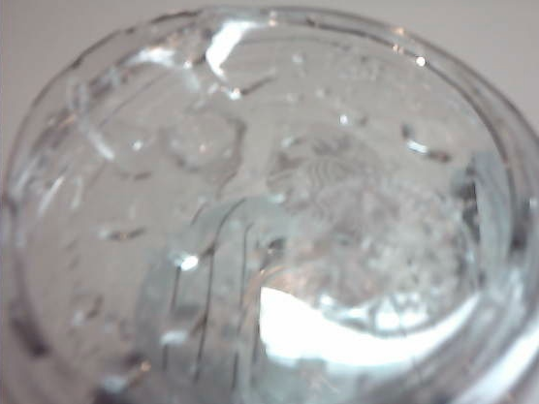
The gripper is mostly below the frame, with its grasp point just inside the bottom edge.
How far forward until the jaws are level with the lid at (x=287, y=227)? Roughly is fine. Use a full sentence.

The gripper's remaining advance to be level with the lid at (x=287, y=227) is 102 mm.

